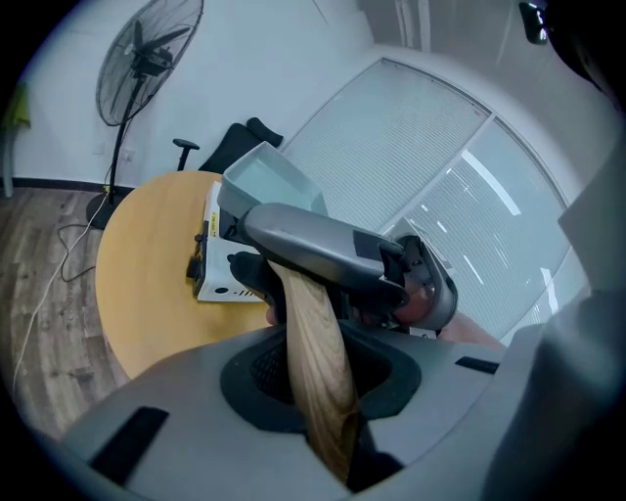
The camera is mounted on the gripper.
Depth estimate for the surface at 298,230, please. Give it in centimetres. Digits only.
Answer:
6.8
Quick one: the surface at 333,119 or the surface at 425,217, which is farther out from the camera?
Answer:
surface at 333,119
Relative to the camera, is the surface at 206,238 nearer than the surface at 294,136? Write 1 for yes and 0 for no.
Answer:
1
Checking: how far is the surface at 425,217 from the surface at 333,119? Give it in centimetres. Digits only.
Answer:
98.8
Say which is nearer to the lens: the surface at 179,246 or the surface at 195,184.
Answer:
surface at 179,246
